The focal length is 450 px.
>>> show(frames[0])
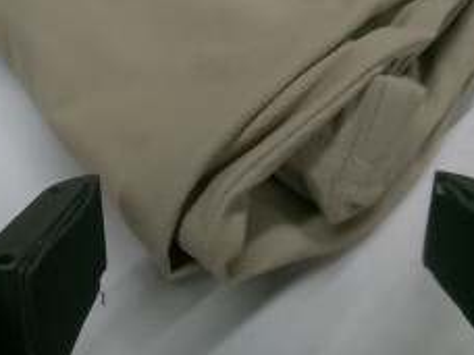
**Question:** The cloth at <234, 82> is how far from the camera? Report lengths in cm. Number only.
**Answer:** 9.5

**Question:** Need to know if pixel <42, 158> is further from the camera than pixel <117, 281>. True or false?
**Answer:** true

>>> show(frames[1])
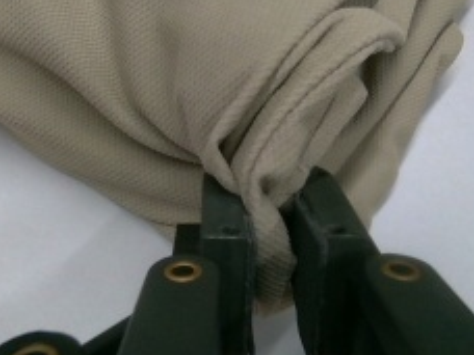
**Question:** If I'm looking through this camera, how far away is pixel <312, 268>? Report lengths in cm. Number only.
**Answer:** 7.8

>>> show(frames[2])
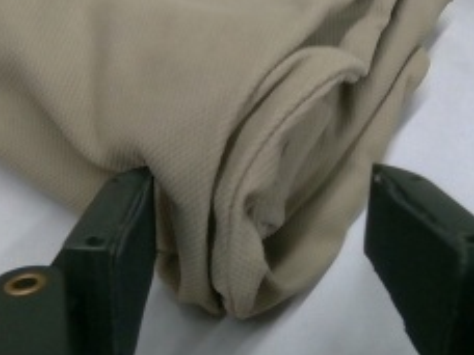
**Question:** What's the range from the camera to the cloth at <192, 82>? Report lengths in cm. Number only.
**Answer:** 9.2

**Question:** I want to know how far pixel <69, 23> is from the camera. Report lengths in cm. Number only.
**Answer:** 10.9

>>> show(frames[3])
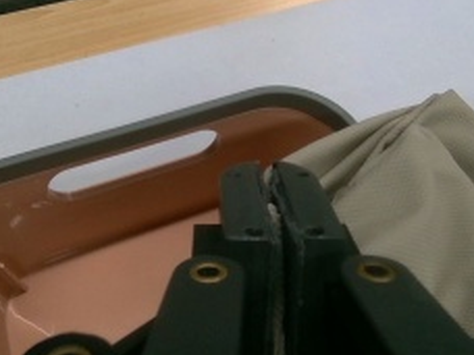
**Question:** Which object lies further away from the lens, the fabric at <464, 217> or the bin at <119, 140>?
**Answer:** bin

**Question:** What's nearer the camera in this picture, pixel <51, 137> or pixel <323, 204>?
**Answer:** pixel <323, 204>

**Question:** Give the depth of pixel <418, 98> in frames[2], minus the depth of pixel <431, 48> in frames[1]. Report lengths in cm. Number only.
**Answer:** 4.4

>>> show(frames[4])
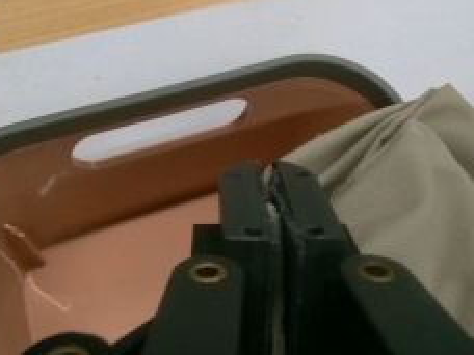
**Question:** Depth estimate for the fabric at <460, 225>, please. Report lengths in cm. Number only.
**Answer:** 14.8

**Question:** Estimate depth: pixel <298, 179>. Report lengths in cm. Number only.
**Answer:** 10.0

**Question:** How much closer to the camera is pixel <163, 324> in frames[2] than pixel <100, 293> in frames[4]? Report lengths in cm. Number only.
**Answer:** 10.6

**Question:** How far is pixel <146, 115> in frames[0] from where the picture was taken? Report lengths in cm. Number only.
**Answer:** 9.9

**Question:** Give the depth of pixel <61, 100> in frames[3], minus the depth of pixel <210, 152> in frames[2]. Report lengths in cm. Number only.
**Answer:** 22.3

